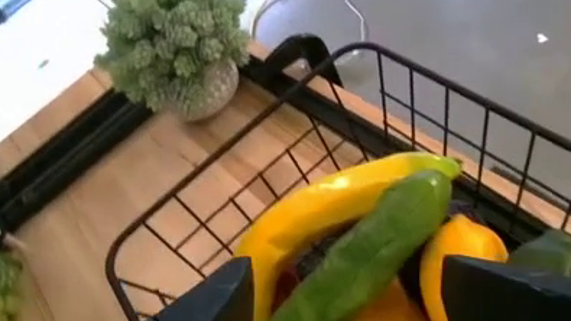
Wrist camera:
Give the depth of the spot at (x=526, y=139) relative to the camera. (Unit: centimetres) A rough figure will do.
It's about 133 centimetres away.
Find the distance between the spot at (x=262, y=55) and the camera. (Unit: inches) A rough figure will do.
About 21 inches.
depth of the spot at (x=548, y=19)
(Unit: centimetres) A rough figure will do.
Somewhere near 158 centimetres.
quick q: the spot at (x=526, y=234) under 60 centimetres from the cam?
yes
